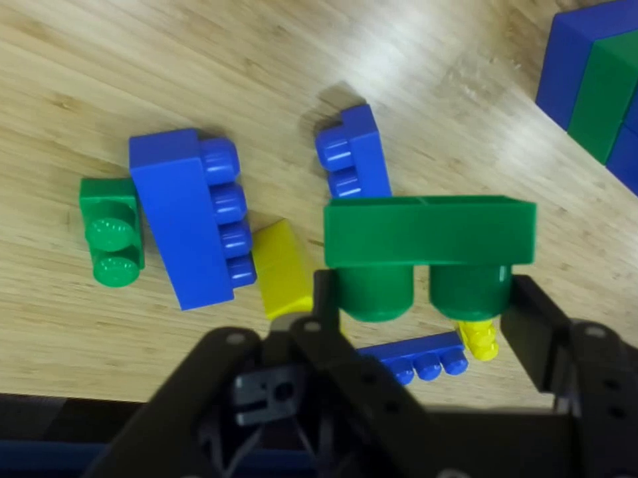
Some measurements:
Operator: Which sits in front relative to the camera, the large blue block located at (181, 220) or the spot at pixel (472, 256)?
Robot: The spot at pixel (472, 256), I think.
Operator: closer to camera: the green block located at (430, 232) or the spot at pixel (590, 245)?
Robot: Pretty sure it's the green block located at (430, 232).
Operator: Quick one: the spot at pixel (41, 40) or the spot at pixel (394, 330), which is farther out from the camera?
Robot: The spot at pixel (394, 330).
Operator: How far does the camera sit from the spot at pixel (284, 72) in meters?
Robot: 0.277 metres.
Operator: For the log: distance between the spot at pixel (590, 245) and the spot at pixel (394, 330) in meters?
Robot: Roughly 0.213 metres.
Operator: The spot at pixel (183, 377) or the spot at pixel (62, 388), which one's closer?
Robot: The spot at pixel (183, 377) is closest.
